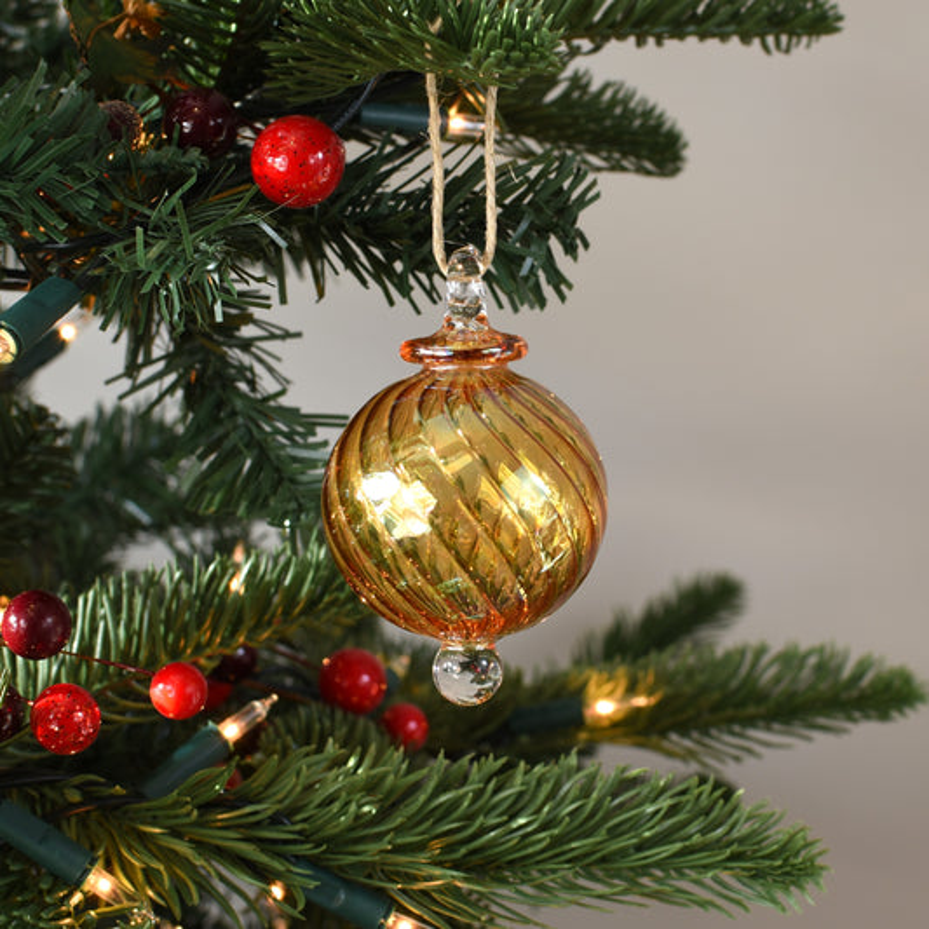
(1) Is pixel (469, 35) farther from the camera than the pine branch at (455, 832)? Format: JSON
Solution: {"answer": false}
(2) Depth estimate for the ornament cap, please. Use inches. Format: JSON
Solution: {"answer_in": 17.4}
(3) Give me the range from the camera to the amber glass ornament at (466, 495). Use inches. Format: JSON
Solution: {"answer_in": 16.4}
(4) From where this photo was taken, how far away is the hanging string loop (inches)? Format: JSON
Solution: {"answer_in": 17.1}
